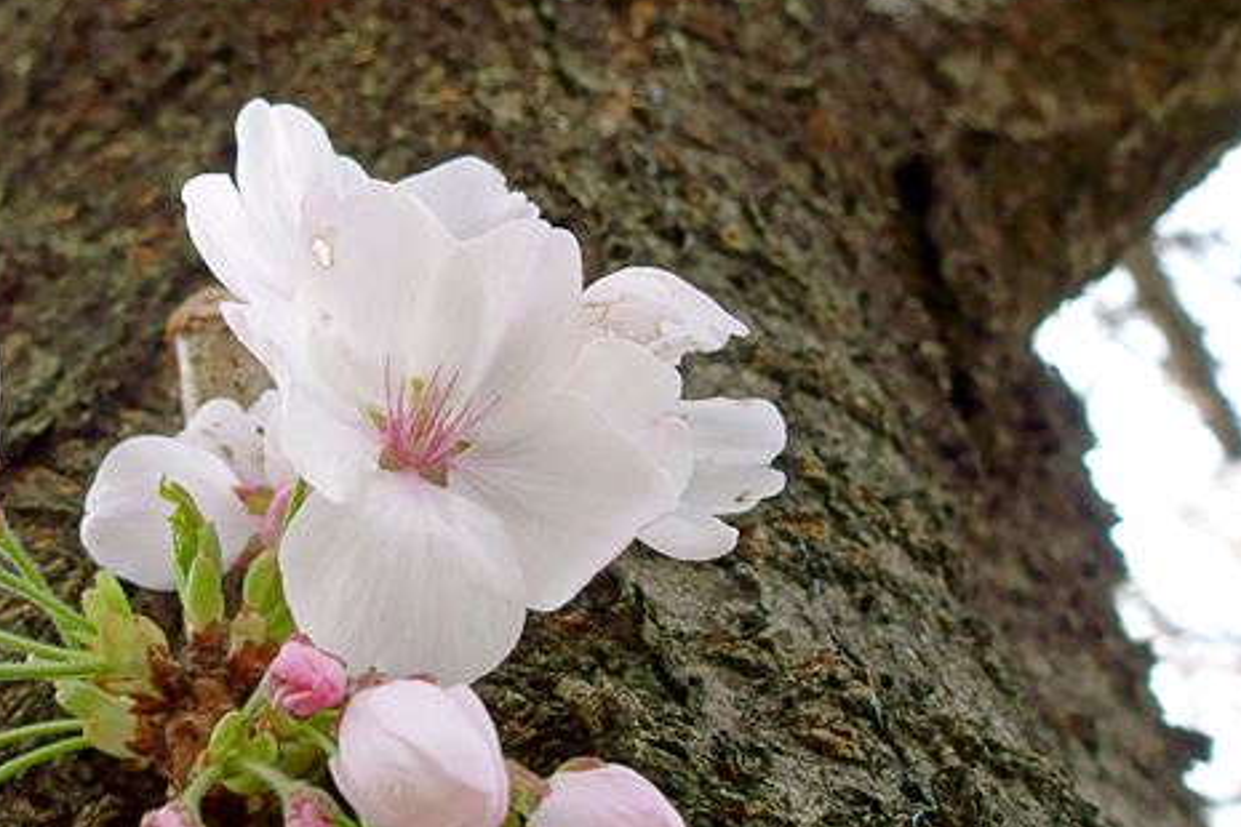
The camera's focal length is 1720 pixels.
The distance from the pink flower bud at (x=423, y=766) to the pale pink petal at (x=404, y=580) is 0.5 inches.
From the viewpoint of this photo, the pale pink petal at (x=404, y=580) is 4.6 inches away.
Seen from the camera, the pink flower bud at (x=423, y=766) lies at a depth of 4.4 inches.
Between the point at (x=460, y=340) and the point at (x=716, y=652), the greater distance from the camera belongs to the point at (x=716, y=652).
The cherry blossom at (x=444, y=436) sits 5.0 inches from the camera.
